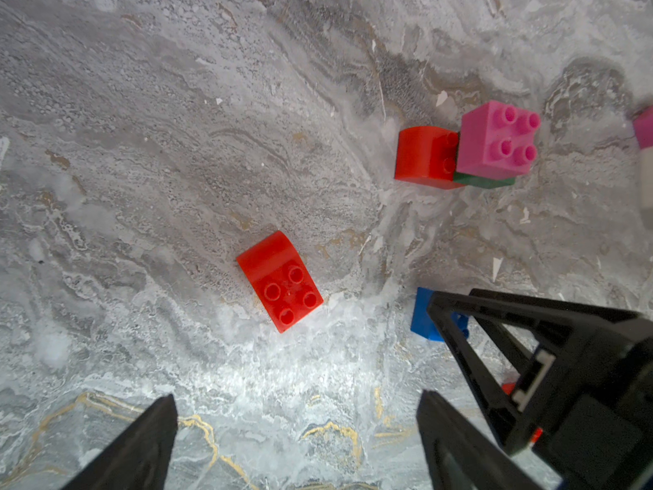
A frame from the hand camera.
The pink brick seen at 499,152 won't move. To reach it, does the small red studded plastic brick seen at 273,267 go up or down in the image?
up

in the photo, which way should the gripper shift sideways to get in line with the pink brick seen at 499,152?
right

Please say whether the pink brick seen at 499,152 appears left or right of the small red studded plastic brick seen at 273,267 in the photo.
right

